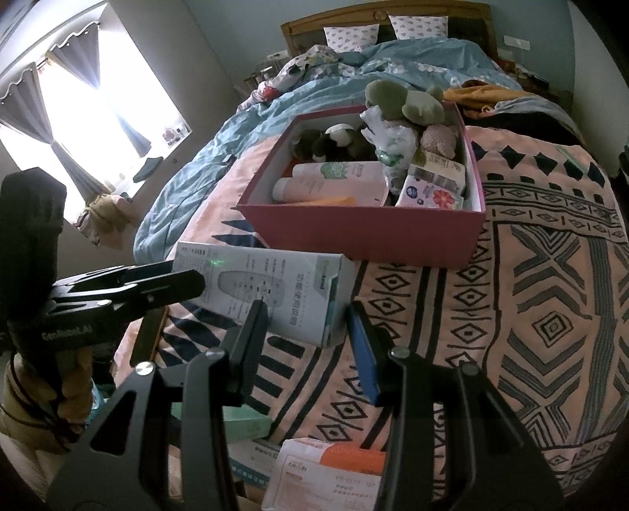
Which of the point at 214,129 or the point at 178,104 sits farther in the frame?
the point at 214,129

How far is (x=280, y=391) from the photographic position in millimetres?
248

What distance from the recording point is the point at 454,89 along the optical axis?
57.8cm

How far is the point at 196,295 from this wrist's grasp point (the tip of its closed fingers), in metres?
0.070

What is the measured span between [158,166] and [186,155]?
31.4 centimetres

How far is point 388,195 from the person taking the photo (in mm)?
272

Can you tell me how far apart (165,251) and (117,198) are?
52.98 inches

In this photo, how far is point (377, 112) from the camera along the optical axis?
0.763ft

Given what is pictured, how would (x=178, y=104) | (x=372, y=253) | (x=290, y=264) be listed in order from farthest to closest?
(x=178, y=104), (x=372, y=253), (x=290, y=264)

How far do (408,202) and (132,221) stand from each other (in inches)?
81.01

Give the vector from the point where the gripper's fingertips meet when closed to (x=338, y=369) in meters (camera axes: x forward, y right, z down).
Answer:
(0.112, 0.035, 0.096)

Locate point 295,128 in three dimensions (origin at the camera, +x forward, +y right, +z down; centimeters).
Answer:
(39.4, -1.9, -21.1)

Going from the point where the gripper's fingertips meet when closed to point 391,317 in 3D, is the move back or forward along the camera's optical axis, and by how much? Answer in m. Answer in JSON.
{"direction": "forward", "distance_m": 0.115}

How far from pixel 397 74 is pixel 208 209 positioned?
932 millimetres

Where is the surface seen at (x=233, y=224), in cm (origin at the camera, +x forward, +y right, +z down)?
(44.6, -13.6, -4.5)

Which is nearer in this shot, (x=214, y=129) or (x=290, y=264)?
(x=290, y=264)

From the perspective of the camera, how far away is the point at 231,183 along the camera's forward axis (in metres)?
0.547

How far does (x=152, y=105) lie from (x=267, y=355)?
246.1 centimetres

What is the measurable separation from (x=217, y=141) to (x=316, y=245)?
972 millimetres

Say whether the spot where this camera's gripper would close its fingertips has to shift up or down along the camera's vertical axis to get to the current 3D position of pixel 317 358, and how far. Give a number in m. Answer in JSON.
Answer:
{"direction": "down", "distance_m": 0.089}

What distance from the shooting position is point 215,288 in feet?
0.453

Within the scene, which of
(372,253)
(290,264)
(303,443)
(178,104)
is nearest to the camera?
(290,264)

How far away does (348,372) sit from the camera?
236 mm

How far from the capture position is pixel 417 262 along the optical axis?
0.264 meters

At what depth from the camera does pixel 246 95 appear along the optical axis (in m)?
2.261

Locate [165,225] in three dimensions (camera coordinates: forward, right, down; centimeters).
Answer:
(79.3, -51.8, -8.4)

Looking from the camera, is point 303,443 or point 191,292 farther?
point 303,443
